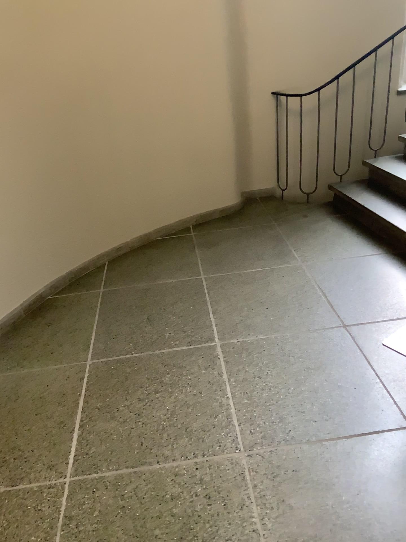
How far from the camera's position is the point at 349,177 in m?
4.20

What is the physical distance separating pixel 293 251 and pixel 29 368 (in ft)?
6.19

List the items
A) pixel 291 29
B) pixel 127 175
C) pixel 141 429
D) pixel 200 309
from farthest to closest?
1. pixel 291 29
2. pixel 127 175
3. pixel 200 309
4. pixel 141 429

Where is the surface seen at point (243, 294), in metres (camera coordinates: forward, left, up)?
(2.76, -0.25, -0.18)

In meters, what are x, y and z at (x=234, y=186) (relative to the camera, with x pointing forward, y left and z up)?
(4.05, -0.30, 0.71)

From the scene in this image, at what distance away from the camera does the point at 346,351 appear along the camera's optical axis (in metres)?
2.20

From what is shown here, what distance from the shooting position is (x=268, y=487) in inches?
62.9

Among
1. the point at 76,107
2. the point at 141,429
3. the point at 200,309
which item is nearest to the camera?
the point at 141,429

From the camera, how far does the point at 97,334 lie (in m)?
2.52

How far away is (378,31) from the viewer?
3.74 metres

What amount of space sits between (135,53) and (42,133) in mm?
892

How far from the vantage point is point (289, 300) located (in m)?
2.65

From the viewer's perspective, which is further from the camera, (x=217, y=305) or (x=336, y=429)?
(x=217, y=305)

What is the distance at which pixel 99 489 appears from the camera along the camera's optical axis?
1650 mm

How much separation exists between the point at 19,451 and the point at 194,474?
29.3 inches

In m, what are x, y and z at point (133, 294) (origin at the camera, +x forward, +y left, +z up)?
(2.88, 0.44, -0.19)

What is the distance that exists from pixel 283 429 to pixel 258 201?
106 inches

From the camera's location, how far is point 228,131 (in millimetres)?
3723

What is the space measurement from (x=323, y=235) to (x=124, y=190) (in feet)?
5.04

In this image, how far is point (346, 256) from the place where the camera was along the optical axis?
308cm

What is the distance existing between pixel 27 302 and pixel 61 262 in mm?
375

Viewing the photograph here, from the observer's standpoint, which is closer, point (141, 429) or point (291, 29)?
point (141, 429)

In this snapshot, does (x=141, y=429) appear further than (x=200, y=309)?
No
